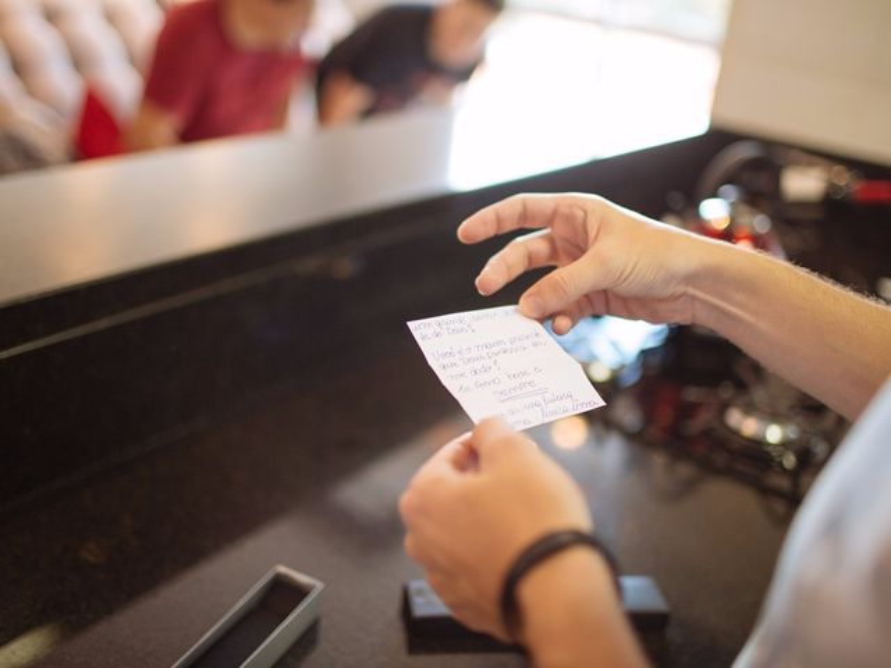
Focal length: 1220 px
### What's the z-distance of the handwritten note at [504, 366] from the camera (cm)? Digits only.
82.2

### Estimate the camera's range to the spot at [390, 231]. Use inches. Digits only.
47.9

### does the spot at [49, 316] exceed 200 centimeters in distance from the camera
nope

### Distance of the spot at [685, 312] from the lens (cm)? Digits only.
96.1

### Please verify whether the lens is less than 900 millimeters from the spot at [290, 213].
nope

